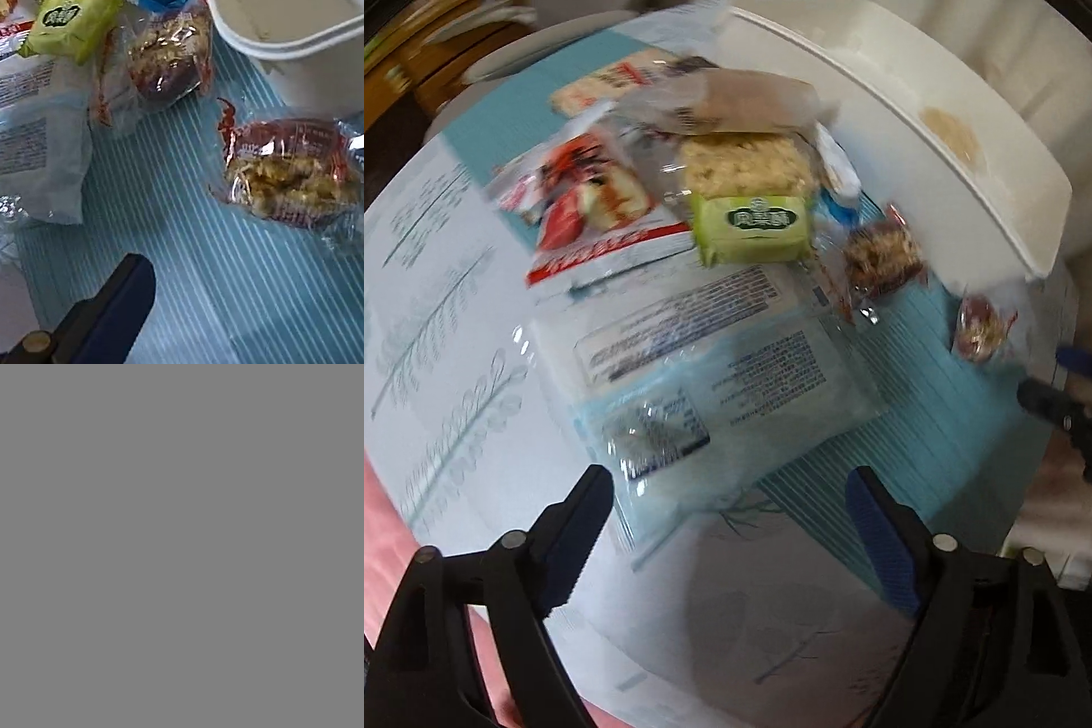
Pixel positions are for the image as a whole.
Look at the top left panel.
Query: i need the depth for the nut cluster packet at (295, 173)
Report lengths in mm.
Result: ~151 mm
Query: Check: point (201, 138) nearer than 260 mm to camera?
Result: yes
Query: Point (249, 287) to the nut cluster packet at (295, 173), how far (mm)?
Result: ~61 mm
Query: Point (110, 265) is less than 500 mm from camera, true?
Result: yes
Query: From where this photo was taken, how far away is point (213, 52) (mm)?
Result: ~214 mm
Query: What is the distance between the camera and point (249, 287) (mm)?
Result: ~179 mm
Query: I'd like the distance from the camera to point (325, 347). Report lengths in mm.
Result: ~159 mm
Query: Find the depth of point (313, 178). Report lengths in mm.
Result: ~149 mm
